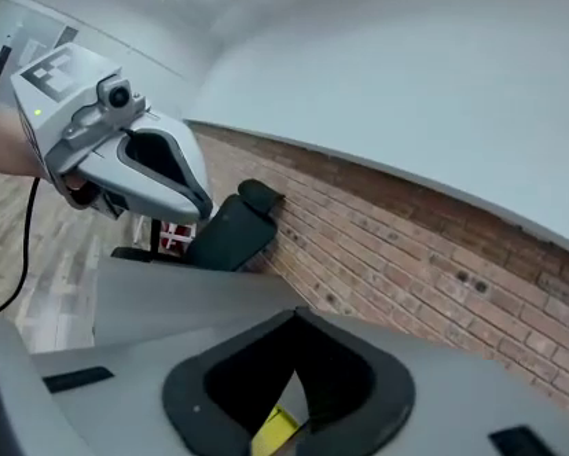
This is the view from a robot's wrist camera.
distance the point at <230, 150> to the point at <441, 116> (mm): 1697
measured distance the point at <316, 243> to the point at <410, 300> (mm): 460
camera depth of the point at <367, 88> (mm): 743
